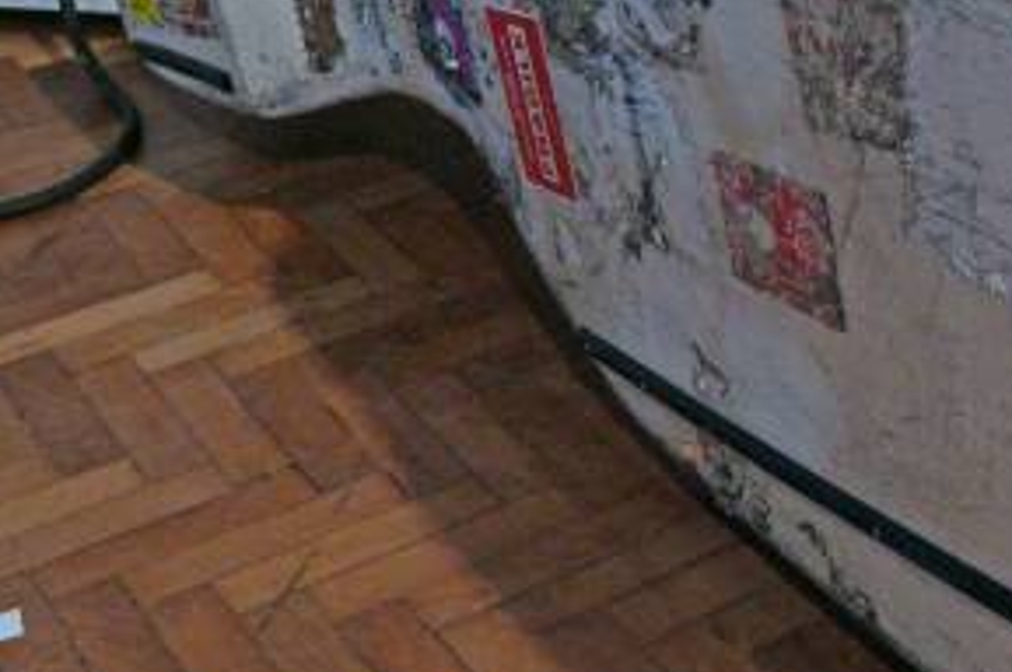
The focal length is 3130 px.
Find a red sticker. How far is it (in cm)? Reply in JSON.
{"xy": [530, 99], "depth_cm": 299.3}
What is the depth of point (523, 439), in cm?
326.5
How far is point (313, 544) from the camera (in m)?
3.106
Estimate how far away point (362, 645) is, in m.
2.939
